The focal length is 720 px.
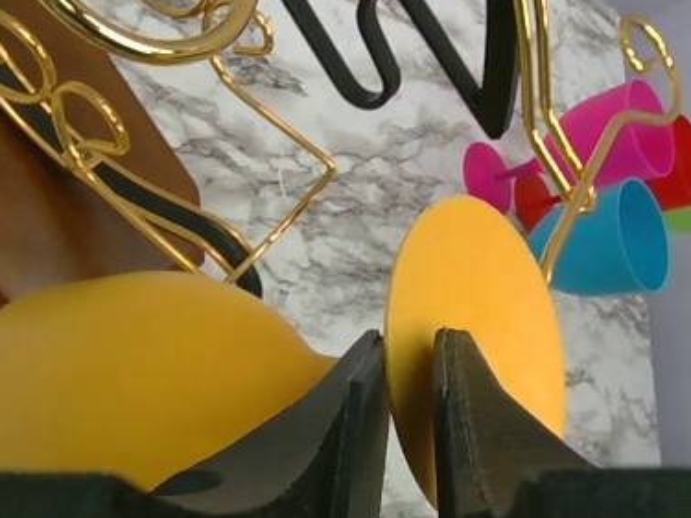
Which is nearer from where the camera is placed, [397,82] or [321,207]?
[397,82]

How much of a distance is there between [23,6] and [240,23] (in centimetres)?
28.8

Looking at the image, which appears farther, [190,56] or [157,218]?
[157,218]

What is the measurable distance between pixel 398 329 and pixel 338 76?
0.461 ft

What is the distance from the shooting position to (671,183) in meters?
0.588

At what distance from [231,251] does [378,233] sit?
0.220 metres

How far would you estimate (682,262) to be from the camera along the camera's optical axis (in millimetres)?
880

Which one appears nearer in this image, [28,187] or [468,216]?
[468,216]

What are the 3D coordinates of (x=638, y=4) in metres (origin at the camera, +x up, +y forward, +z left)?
(0.361, 0.972, -0.413)

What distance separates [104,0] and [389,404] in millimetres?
376

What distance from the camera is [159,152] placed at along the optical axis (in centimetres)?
42.3

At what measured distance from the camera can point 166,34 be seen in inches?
17.64

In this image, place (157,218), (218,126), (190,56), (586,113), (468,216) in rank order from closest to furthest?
(190,56), (468,216), (157,218), (218,126), (586,113)

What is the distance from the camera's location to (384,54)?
0.240m

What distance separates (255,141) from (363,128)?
108mm

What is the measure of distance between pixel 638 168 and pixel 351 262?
23.3cm

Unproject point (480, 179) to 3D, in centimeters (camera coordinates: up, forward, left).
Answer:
(7.3, 65.6, -12.4)

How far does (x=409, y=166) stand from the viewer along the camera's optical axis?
0.593m

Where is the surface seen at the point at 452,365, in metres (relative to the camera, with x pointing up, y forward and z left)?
(-0.017, 0.117, -0.018)

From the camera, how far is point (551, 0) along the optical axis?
0.837m

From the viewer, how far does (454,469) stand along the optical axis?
0.079 metres

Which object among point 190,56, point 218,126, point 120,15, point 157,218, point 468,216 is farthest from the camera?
point 218,126

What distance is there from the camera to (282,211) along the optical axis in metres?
0.492
